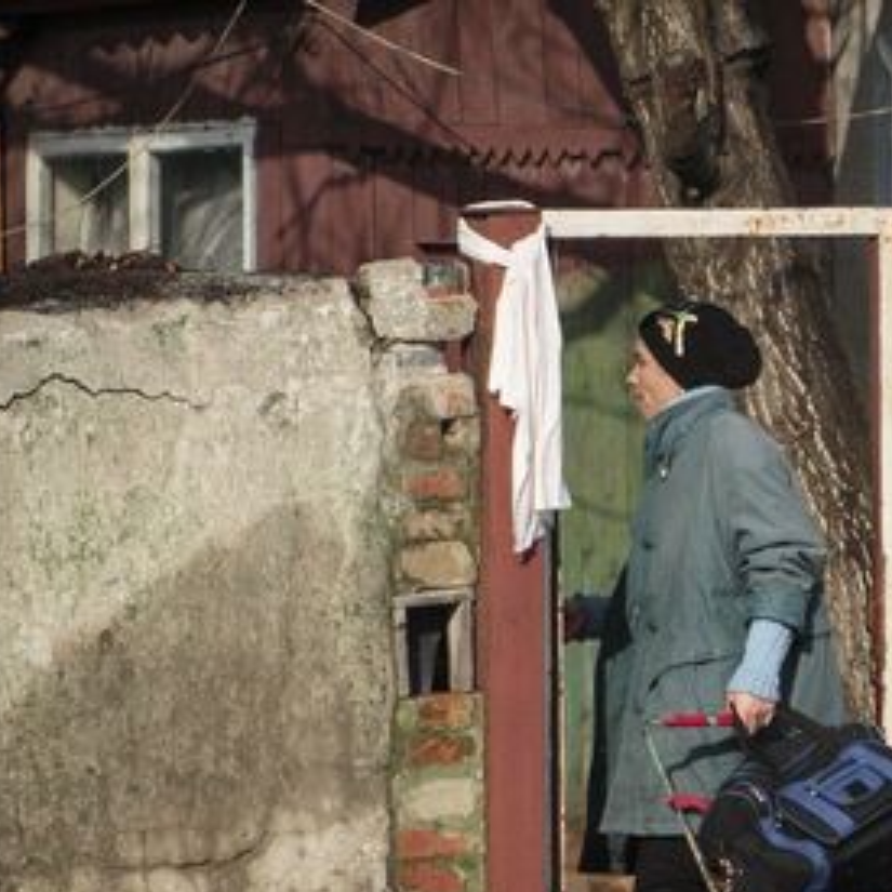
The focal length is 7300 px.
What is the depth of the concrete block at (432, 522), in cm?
1661.1
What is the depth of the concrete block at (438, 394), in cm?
1650.3
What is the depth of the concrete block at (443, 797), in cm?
1665.8
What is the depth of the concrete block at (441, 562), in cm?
1664.2
